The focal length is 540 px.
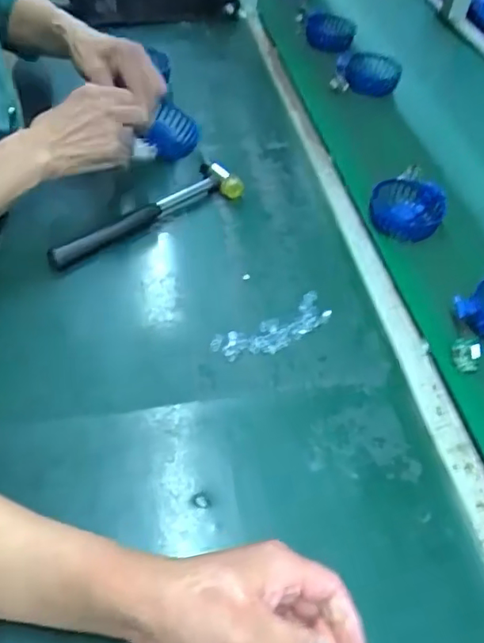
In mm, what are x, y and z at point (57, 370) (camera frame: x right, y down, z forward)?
(-165, 44, 481)

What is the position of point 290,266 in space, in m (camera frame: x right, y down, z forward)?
(0.053, -0.059, 0.583)

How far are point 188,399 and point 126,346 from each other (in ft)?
0.266

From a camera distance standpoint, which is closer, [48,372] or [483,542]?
[483,542]

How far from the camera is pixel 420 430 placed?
472mm

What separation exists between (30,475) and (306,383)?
0.795ft

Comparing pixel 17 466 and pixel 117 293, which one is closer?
pixel 17 466

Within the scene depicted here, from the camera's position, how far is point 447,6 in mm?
1041

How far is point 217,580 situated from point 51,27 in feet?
2.219

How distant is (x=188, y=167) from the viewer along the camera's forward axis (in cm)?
67.0

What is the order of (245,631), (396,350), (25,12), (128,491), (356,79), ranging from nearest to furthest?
(245,631)
(128,491)
(396,350)
(25,12)
(356,79)

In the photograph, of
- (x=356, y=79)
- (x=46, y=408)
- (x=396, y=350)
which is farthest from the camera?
(x=356, y=79)

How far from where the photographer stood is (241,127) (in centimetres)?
74.0

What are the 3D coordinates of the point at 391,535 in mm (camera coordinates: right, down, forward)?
(116, 166, 411)

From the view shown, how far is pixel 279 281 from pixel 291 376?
0.120m

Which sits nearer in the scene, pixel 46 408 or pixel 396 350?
pixel 46 408

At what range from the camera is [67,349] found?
19.58 inches

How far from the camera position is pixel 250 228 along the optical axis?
62.1 centimetres

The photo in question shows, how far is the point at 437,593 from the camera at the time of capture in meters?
0.385

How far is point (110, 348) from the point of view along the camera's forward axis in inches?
19.78

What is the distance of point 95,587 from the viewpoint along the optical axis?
0.295 metres

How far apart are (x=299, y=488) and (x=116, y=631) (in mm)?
177

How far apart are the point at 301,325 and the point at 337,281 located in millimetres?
80
